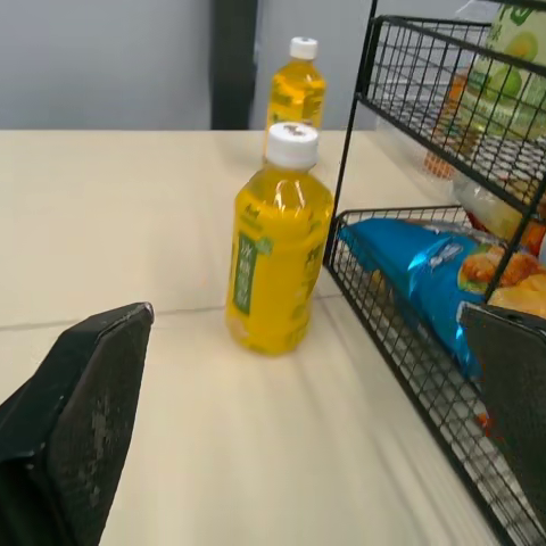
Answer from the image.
Q1. will need to grip the white-capped yellow bottle at pixel (x=283, y=207), how wide is it
Answer in a sentence.
A1. The span of the white-capped yellow bottle at pixel (x=283, y=207) from edge to edge is 0.058 m.

Q2. how long is the thing, the white-capped yellow bottle at pixel (x=283, y=207)
Answer in a sentence.
A2. The actual length of the white-capped yellow bottle at pixel (x=283, y=207) is close to 0.152 m.

